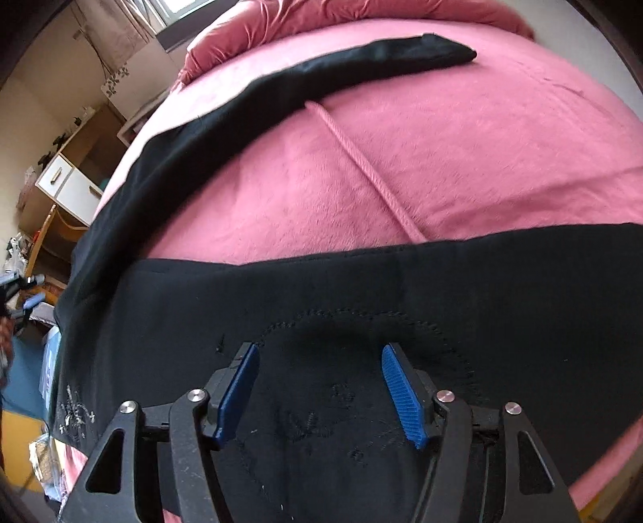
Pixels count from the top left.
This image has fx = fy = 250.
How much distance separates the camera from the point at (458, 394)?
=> 95mm
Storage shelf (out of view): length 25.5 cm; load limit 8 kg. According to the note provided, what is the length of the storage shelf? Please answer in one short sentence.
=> The storage shelf is 25.5 cm long.
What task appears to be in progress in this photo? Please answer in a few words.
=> Folding or arranging a garment
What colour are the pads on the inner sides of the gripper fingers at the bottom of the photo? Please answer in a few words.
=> Bright blue
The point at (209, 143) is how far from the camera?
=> 209mm
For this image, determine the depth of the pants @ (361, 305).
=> 125mm
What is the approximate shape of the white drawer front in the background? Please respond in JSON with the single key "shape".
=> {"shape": "rectangular"}
